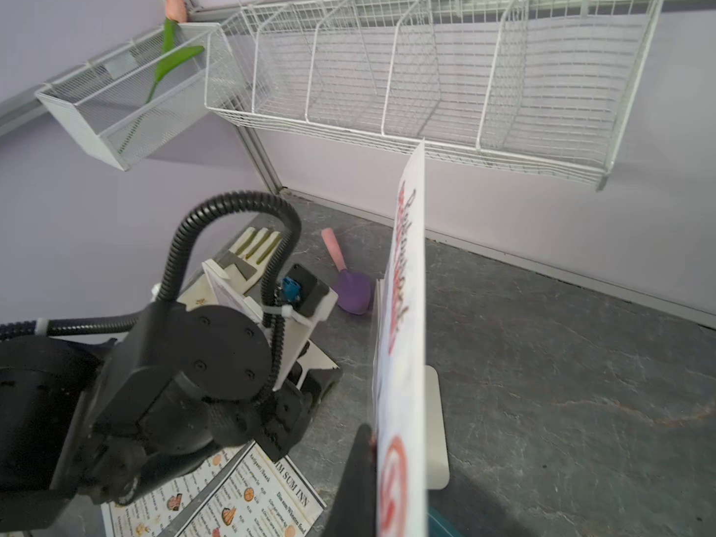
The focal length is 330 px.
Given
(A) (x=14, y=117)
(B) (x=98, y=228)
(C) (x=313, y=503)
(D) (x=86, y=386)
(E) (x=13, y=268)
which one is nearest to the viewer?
(D) (x=86, y=386)

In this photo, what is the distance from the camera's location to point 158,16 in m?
0.620

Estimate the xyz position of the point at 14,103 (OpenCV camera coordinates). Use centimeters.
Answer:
(-50.8, -22.9, 50.5)

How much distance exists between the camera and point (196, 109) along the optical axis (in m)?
0.580

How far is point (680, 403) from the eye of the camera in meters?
0.400

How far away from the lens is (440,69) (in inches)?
17.35

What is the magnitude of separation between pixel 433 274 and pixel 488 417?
244mm

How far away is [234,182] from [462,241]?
22.32 inches

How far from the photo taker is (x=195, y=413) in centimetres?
17.1

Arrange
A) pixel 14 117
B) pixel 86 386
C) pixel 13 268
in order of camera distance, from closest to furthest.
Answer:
pixel 86 386 < pixel 14 117 < pixel 13 268

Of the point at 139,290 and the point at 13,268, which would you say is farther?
the point at 139,290

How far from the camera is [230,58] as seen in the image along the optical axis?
0.595m

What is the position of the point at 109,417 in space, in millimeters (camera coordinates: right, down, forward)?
(-118, 66, 166)

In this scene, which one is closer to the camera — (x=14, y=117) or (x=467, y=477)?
(x=467, y=477)

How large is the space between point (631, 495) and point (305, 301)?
41.7 centimetres

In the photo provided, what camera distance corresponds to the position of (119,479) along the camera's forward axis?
17.3 centimetres

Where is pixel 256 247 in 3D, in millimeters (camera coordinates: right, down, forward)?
(-229, -48, 768)

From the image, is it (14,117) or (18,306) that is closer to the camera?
(14,117)

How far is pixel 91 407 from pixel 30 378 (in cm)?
3.2

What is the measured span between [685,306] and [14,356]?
0.705m

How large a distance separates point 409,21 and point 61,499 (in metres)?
0.512

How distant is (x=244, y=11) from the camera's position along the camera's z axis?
542 millimetres

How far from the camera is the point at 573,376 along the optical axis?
1.472 feet
